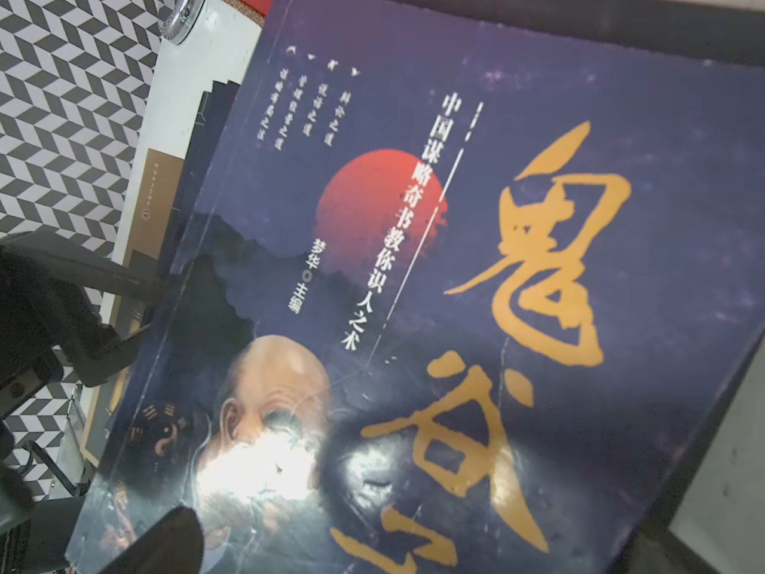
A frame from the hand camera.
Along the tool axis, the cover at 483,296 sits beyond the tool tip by 0.019m.
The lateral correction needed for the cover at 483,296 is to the right.
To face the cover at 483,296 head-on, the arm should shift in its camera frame up.
